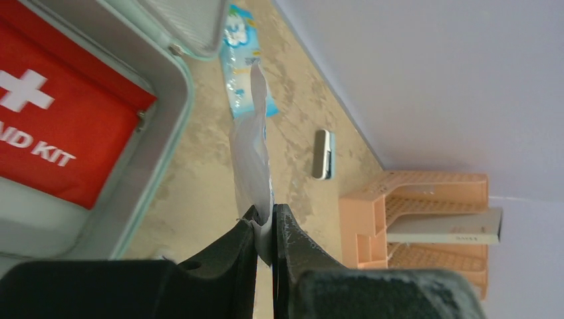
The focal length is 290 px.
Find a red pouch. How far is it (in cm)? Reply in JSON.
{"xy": [71, 104], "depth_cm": 25.5}
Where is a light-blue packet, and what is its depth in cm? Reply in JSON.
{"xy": [239, 53], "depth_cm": 42.3}
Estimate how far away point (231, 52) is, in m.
0.41
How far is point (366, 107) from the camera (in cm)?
70.8
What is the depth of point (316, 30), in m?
0.56
